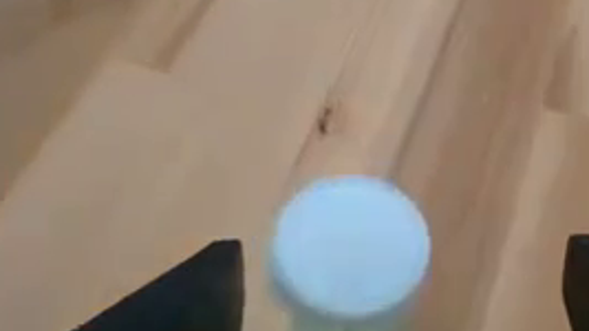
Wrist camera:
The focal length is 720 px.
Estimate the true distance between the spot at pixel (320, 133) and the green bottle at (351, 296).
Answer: About 98 millimeters, straight-line.
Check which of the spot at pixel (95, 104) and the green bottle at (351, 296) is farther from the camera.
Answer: I'd go with the spot at pixel (95, 104).
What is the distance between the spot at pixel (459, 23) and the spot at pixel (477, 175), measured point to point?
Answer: Somewhere around 59 millimeters.
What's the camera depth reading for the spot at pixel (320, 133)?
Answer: Looks like 208 millimeters.
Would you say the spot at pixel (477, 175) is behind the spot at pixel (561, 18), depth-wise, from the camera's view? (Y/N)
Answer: N
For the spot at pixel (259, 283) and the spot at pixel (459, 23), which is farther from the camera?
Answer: The spot at pixel (459, 23) sits farther back.
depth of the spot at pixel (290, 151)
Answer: It's roughly 205 millimeters from the lens.
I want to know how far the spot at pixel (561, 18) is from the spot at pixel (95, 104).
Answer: Roughly 151 millimeters in a straight line.
